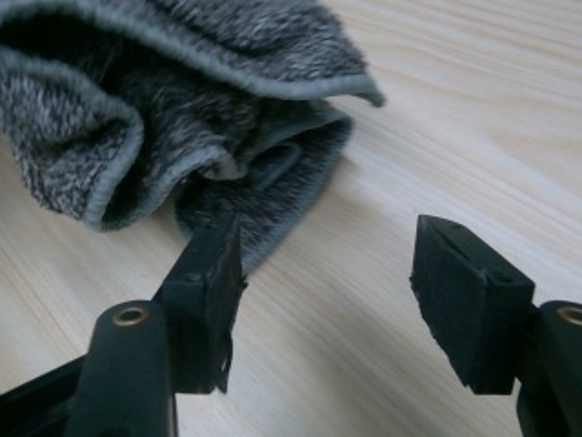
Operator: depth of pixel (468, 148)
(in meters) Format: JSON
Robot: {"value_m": 0.154}
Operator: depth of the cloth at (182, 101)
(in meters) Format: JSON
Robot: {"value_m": 0.124}
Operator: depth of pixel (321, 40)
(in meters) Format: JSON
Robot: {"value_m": 0.125}
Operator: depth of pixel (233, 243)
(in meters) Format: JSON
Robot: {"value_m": 0.091}
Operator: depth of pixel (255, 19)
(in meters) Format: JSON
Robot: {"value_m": 0.119}
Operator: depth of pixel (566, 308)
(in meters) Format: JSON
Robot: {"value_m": 0.066}
